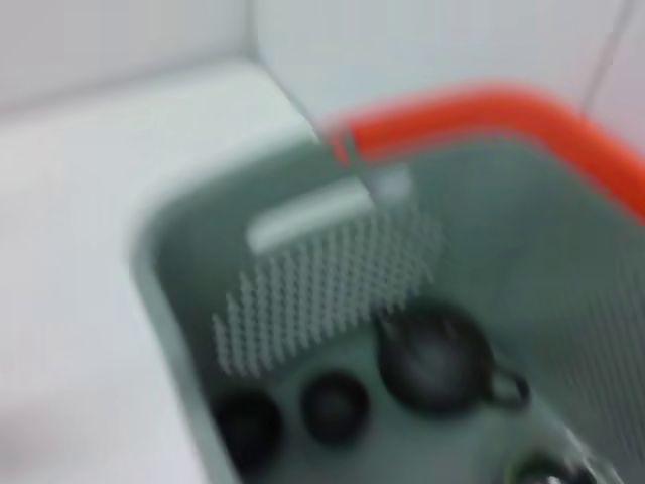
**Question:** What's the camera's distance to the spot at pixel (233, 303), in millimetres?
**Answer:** The spot at pixel (233, 303) sits about 355mm away.

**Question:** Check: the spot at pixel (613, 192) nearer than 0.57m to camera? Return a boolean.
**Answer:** True

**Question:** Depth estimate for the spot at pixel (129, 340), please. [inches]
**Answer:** 17.4in from the camera.

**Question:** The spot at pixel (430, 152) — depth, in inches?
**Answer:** The depth is 14.2in.

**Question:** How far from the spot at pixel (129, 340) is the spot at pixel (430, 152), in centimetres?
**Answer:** Close to 25.1cm.

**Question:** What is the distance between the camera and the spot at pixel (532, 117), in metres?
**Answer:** 0.361m from the camera.

